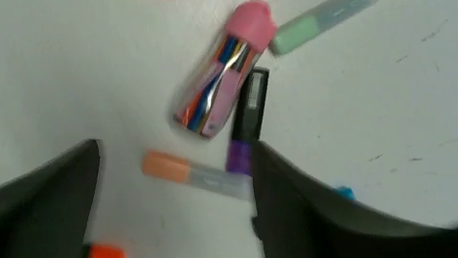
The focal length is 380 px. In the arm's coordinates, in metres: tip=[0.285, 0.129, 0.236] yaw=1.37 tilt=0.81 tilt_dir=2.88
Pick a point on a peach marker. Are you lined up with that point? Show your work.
Peach marker: at (191, 173)
Going straight down, the gripper lands at: (169, 104)
Offset right in the picture: about 0.021 m
Offset up in the picture: about -0.066 m
Picture right, in the arm's axes = (cos(yaw), sin(yaw)) = (cos(1.37), sin(1.37)) = (0.199, 0.980)
Picture up, in the arm's axes = (-sin(yaw), cos(yaw)) = (-0.980, 0.199)
Move = offset right * picture right + offset up * picture up = 0.021 * (0.199, 0.980) + (-0.066) * (-0.980, 0.199) = (0.069, 0.007) m
New position = tip + move = (0.285, 0.129) + (0.069, 0.007) = (0.354, 0.136) m
Distance to move = sqrt(0.069^2 + 0.007^2) = 0.069 m
Lined up (within 0.02 m)? 0.069 >= 0.02, so no
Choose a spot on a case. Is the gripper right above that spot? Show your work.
Case: at (221, 70)
Going straight down, the gripper lands at: (169, 104)
Offset right in the picture: about 0.044 m
Offset up in the picture: about 0.033 m
Picture right, in the arm's axes = (cos(yaw), sin(yaw)) = (cos(1.37), sin(1.37)) = (0.199, 0.980)
Picture up, in the arm's axes = (-sin(yaw), cos(yaw)) = (-0.980, 0.199)
Move = offset right * picture right + offset up * picture up = 0.044 * (0.199, 0.980) + 0.033 * (-0.980, 0.199) = (-0.024, 0.050) m
New position = tip + move = (0.285, 0.129) + (-0.024, 0.050) = (0.261, 0.179) m
Distance to move = sqrt((-0.024)^2 + 0.050^2) = 0.055 m
Lined up (within 0.02 m)? 0.055 >= 0.02, so no
